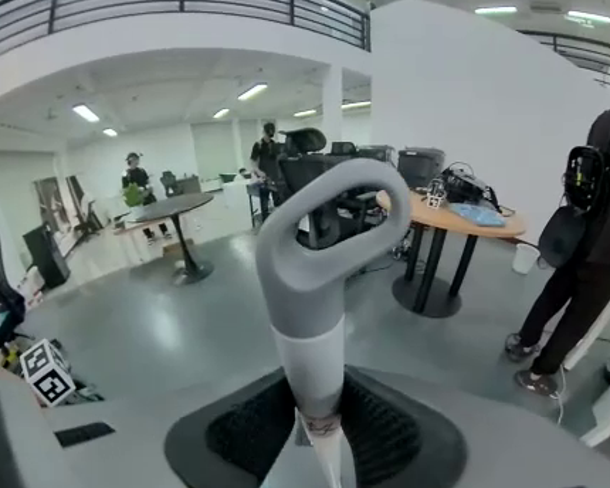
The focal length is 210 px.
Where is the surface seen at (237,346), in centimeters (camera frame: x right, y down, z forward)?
(-43.1, 64.1, 123.6)

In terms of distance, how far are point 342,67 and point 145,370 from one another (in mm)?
4466

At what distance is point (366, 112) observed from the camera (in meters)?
5.402

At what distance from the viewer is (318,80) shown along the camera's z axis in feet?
13.129

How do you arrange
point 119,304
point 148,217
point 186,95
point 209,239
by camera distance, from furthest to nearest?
point 186,95, point 209,239, point 119,304, point 148,217

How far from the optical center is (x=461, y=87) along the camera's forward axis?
7.159 feet

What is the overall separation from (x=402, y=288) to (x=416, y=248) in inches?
13.76

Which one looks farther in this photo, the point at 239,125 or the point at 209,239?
the point at 239,125

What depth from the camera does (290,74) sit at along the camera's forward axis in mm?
3707

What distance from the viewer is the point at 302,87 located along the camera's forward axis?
4454mm

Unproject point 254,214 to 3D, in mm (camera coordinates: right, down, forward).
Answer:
(-820, -477, 3457)

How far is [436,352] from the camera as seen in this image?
106.3cm

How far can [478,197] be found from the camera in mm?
1021

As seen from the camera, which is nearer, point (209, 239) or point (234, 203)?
point (209, 239)

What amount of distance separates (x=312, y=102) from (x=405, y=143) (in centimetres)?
362.7

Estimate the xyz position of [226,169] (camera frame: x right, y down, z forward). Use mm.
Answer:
(-2460, -2337, 6397)

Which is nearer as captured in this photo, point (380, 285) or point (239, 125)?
point (380, 285)

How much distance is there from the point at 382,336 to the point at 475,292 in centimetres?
101.8

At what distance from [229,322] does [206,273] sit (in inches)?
30.01

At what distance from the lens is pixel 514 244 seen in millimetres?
2189

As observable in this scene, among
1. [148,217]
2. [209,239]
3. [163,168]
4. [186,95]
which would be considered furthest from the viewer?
[163,168]

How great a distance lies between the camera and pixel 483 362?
3.039ft

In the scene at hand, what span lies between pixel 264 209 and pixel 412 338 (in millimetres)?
2618
